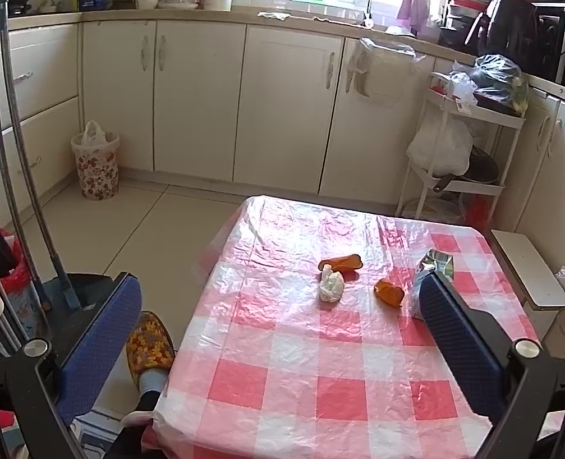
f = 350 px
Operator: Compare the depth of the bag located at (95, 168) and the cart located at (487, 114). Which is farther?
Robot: bag
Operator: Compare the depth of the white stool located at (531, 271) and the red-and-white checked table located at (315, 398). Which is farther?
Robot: white stool
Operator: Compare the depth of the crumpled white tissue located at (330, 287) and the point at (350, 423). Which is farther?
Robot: crumpled white tissue located at (330, 287)
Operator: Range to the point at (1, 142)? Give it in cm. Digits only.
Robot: 48.4
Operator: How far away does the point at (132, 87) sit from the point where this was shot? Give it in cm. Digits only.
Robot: 125.6
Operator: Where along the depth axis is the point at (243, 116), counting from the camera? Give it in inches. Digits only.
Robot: 51.7
